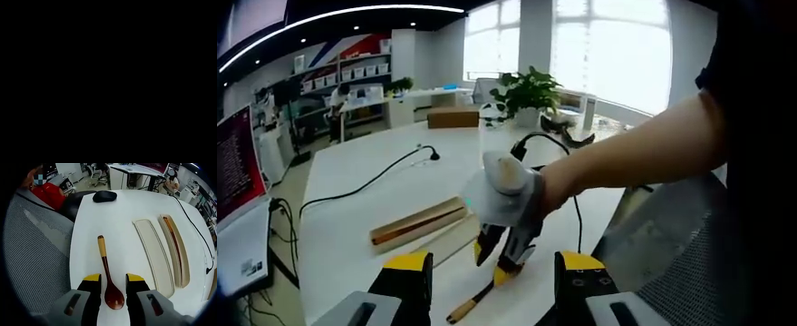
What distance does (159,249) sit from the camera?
0.156 m

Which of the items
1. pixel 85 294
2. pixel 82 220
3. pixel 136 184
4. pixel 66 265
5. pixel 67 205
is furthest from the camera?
pixel 136 184

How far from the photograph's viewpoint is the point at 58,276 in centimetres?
13.6

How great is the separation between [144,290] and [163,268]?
0.118 metres

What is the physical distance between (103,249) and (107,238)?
0.034m

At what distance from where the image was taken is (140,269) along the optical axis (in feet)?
0.468

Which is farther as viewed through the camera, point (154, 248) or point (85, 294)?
point (154, 248)

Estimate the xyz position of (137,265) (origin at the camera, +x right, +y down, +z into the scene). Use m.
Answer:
(0.056, 0.053, 0.147)

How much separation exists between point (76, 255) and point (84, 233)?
6.6 centimetres

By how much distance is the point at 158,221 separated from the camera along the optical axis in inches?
7.67

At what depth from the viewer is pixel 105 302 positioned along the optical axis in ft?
0.377

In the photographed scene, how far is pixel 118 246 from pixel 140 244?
5.4 centimetres

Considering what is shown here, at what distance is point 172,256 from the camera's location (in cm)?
14.1

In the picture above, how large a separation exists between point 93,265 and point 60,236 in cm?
12.7

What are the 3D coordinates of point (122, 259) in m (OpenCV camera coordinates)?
(0.024, 0.038, 0.156)

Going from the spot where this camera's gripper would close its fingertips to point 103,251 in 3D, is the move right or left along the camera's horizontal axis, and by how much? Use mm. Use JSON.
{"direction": "left", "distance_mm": 32}

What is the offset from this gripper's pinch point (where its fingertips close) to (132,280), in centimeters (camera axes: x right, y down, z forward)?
(1.5, -0.5, -4.5)

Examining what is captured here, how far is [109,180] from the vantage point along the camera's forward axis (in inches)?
78.28

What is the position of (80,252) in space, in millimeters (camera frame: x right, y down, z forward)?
(-80, 26, 168)

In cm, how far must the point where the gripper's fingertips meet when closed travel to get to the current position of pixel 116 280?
2.7

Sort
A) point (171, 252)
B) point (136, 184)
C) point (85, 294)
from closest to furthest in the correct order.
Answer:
point (85, 294)
point (171, 252)
point (136, 184)

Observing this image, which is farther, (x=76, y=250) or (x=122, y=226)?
(x=122, y=226)

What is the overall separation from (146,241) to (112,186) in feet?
6.323

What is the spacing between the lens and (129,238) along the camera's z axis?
0.578 feet

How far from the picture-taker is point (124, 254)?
0.160 metres

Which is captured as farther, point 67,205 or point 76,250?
point 67,205

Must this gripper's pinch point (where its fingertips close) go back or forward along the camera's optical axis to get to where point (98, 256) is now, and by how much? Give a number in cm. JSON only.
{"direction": "forward", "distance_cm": 3.4}
